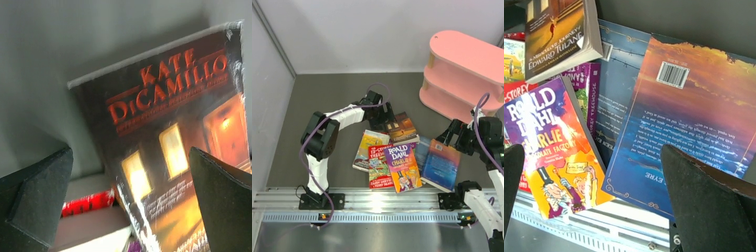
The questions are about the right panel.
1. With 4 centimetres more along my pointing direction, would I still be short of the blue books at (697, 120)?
yes
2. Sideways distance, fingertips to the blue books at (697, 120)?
11.7 centimetres to the right
